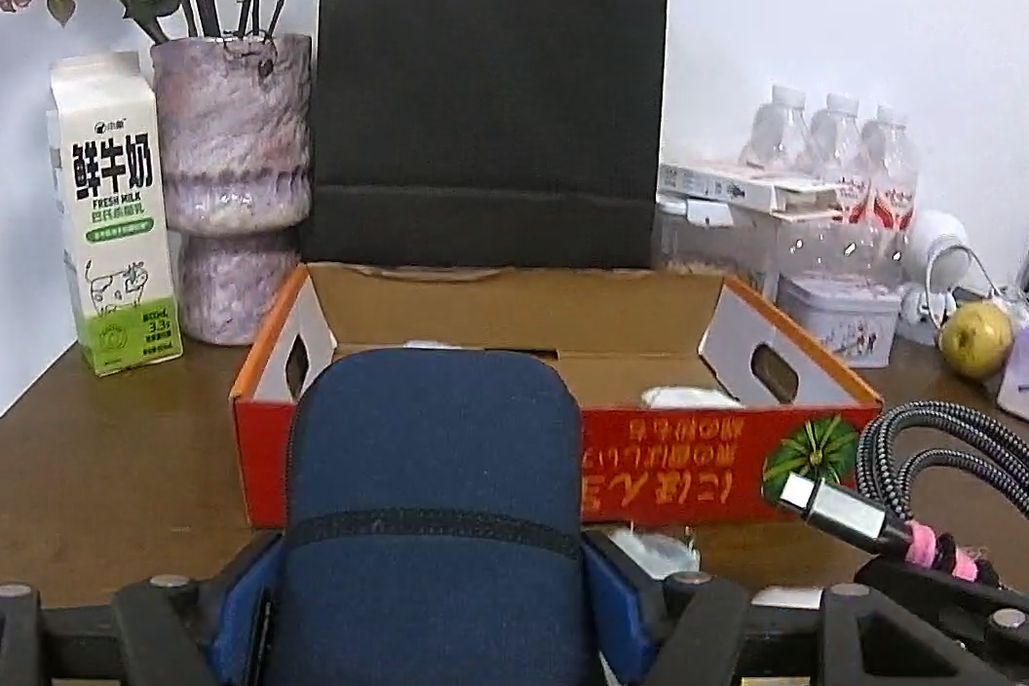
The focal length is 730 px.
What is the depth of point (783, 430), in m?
0.328
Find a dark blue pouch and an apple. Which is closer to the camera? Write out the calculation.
Dark blue pouch: at (431, 556), depth ≈ 12.6 cm
Apple: at (974, 334), depth ≈ 50.6 cm
Depths: 12.6 < 50.6
Closer: dark blue pouch
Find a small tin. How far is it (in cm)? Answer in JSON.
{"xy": [842, 317], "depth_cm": 53.5}
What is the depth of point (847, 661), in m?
0.071
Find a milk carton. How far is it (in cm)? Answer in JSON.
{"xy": [114, 213], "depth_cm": 47.3}
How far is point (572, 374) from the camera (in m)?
0.524
